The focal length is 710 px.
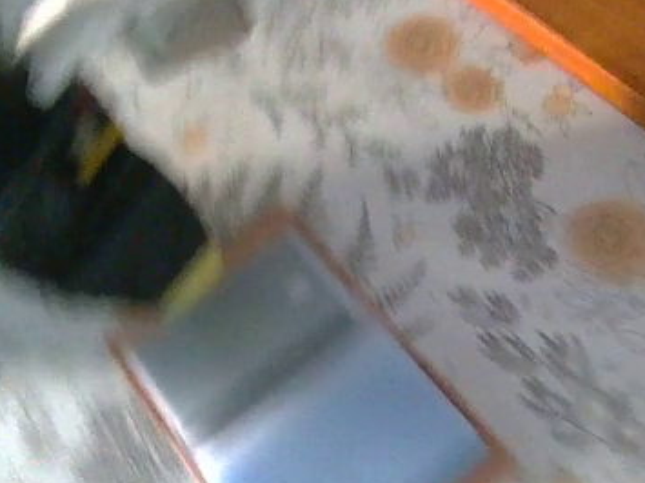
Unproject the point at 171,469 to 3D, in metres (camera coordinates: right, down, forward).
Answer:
(-0.063, 0.096, 0.293)

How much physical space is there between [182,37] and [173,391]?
14.7 centimetres

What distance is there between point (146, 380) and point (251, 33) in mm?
204

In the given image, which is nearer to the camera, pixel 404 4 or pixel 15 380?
pixel 15 380

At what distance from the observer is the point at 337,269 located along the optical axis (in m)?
0.326

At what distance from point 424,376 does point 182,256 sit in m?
0.111

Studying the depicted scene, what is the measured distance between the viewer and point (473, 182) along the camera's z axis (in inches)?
13.32

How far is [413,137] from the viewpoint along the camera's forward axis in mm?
356

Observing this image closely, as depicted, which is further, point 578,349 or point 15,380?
point 15,380

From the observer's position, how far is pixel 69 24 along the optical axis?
0.245 meters

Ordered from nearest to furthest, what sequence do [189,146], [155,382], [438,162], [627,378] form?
[627,378]
[155,382]
[438,162]
[189,146]

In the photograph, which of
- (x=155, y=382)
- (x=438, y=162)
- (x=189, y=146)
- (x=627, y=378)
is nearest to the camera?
(x=627, y=378)

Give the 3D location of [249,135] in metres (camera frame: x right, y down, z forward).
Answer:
(-0.037, -0.054, 0.372)

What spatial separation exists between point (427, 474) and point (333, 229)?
0.122 meters

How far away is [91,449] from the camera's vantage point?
302 millimetres

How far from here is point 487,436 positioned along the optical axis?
281 millimetres

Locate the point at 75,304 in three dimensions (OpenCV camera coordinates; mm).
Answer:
(-88, 22, 253)

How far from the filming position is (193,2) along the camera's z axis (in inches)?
9.84

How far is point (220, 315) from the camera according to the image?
0.322 m

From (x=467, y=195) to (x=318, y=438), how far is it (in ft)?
0.438

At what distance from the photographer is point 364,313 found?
312mm

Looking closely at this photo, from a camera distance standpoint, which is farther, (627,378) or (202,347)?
(202,347)

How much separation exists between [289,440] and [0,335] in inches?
5.99
